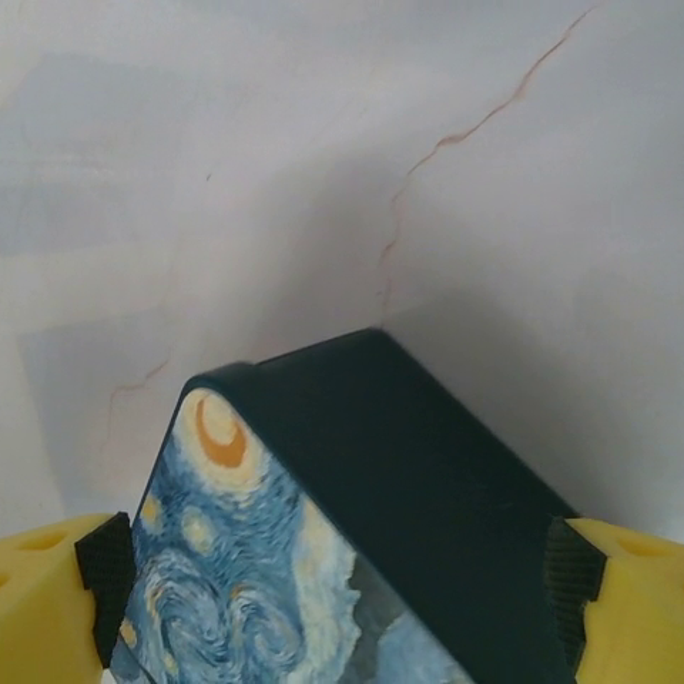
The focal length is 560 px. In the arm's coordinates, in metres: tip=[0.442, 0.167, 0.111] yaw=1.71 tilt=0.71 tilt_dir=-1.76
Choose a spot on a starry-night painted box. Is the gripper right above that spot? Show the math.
Starry-night painted box: pixel (337, 527)
Going straight down, the gripper lands at: (544, 393)
Error right in the picture ≈ -0.018 m
Error up in the picture ≈ -0.017 m
Picture right, in the arm's axes = (cos(yaw), sin(yaw)) = (cos(1.71), sin(1.71)) = (-0.139, 0.990)
Picture up, in the arm's axes = (-sin(yaw), cos(yaw)) = (-0.990, -0.139)
Move = error right × picture right + error up × picture up = -0.018 × (-0.139, 0.990) + (-0.017) × (-0.990, -0.139) = (0.019, -0.015) m
New position = tip + move = (0.442, 0.167) + (0.019, -0.015) = (0.461, 0.152) m
Distance to move = √(0.019² + (-0.015)²) = 0.024 m
Lined up (within 0.02 m)? 0.024 ≥ 0.02, so no
